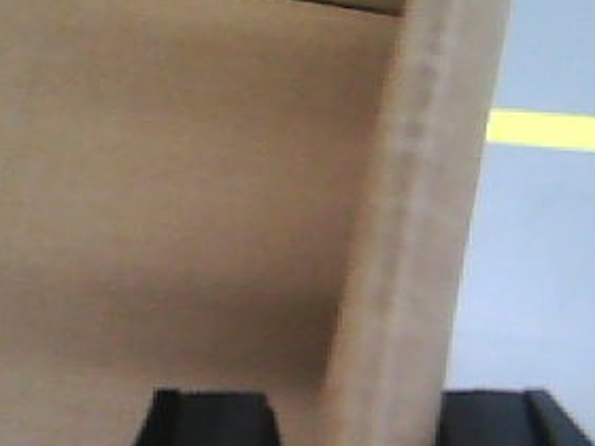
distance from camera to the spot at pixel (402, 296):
0.090 metres.
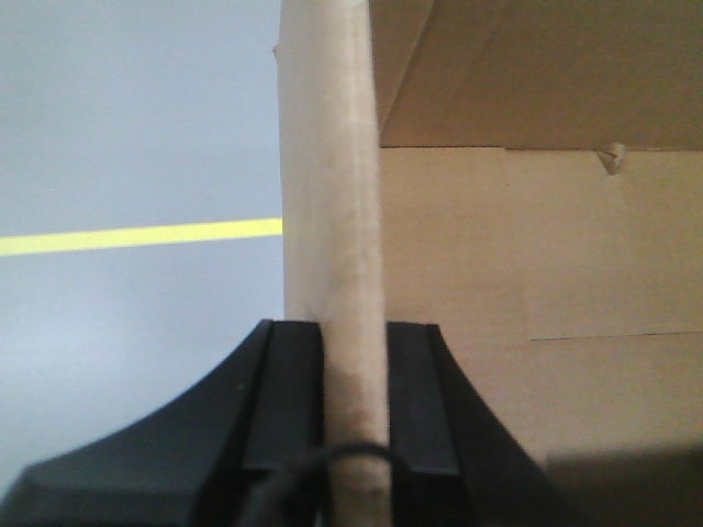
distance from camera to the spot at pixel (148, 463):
0.061 metres.
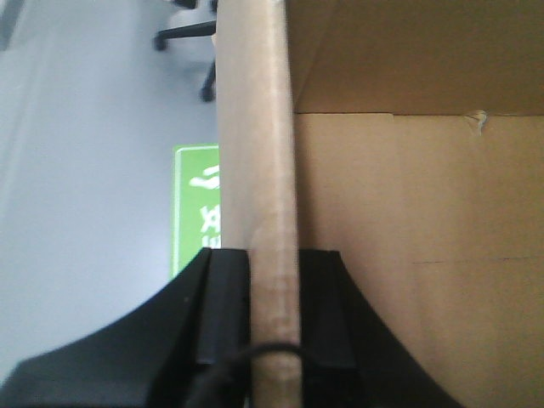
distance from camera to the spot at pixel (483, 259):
0.322 metres.
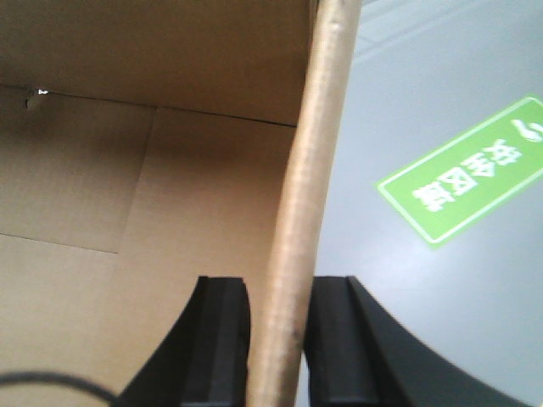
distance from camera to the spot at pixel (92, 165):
0.347 metres.
